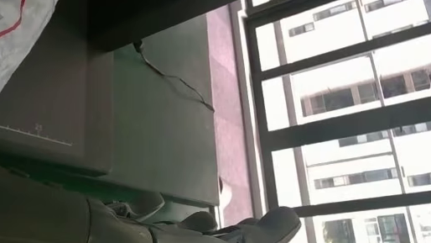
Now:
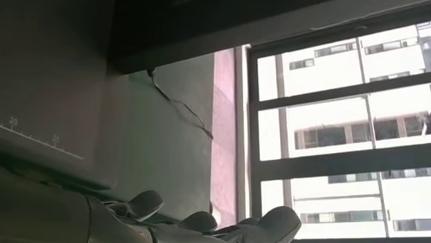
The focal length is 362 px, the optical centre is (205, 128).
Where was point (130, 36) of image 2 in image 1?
[109, 9]
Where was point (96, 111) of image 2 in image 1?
[81, 93]
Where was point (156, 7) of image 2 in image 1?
out of view
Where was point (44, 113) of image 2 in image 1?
[24, 100]
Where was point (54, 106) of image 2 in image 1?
[33, 92]
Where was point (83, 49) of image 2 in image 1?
[59, 28]
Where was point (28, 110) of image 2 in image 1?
[4, 98]
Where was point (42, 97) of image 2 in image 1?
[18, 83]
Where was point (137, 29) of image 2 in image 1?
[115, 1]
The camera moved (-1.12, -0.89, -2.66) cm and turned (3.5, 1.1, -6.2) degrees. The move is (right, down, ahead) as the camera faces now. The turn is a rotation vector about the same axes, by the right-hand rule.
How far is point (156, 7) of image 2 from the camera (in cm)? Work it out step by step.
Match in image 1: out of view, so can't triangulate
Depth by eye ≈ 44.1 cm
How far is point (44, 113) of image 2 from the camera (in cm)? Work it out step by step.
Match in image 1: (24, 100)
Lens distortion: small
Without the rotation = (24, 100) rotated by (-3.5, -1.1, 6.2) degrees = (19, 102)
Parallax in x = 19 − 44 = -25 px
Pixels from centre = 19 − 205 = -186 px
Depth = (focal length × move right − pixels from centre × move ahead) / parallax = (362 × (-1.12) − (-186) × (-2.66)) / (-25) = (-405.44 − 494.76) / (-25) = -900.2 / (-25) = 36.0 cm
